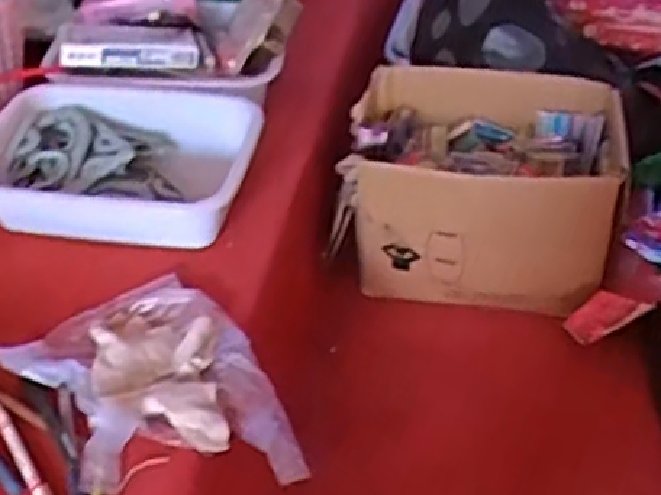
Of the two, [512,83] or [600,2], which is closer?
[512,83]

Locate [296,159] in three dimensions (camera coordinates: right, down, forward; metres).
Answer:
(-0.042, -0.107, 1.067)

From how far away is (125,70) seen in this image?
3.435 feet

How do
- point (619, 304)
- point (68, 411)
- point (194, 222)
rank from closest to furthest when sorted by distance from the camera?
1. point (68, 411)
2. point (194, 222)
3. point (619, 304)

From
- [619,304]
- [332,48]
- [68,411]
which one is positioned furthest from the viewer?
[332,48]

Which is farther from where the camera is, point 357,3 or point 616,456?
point 357,3

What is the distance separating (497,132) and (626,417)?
392 mm

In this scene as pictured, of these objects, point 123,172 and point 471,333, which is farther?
point 471,333

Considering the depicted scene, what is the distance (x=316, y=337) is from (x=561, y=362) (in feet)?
0.955

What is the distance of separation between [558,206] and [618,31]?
58.1 cm

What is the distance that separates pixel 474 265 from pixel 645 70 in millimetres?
505

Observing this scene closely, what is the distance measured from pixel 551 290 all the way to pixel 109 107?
57.1cm

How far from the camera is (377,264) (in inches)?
42.36

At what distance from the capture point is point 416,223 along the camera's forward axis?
1014mm

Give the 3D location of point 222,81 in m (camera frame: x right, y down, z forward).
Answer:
(-0.131, -0.201, 1.060)

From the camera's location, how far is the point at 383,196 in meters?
0.995

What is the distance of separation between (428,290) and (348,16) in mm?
550

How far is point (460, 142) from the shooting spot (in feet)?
3.669

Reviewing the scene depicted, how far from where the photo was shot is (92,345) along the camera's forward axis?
0.810 metres

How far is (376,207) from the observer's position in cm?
101.4

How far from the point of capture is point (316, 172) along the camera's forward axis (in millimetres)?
1079

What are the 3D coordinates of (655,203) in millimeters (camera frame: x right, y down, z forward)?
(410, -56, 1090)

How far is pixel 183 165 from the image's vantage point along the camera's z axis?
1023mm
